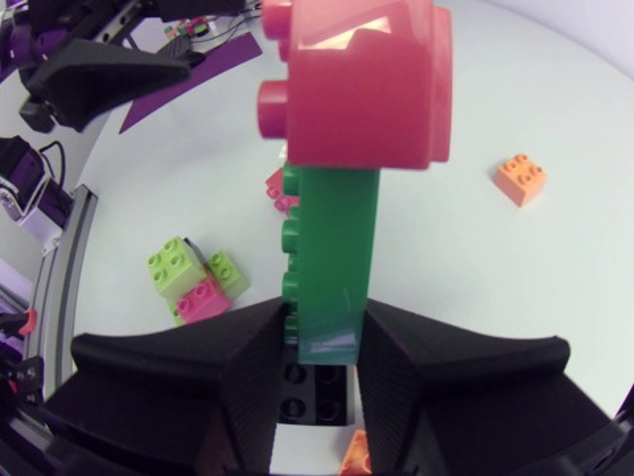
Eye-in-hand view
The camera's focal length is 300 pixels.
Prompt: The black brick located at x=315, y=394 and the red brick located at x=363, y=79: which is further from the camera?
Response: the black brick

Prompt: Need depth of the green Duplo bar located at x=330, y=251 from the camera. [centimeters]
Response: 8.6 cm

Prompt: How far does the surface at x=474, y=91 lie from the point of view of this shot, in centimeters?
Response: 27.5 cm

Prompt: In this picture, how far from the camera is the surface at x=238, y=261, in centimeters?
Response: 23.8 cm

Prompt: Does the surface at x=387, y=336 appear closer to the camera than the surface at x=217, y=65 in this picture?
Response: yep

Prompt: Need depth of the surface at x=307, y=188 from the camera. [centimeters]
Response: 8.0 cm

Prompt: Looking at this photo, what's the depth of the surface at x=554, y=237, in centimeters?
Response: 17.0 cm

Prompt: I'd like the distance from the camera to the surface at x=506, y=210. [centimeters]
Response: 19.3 cm

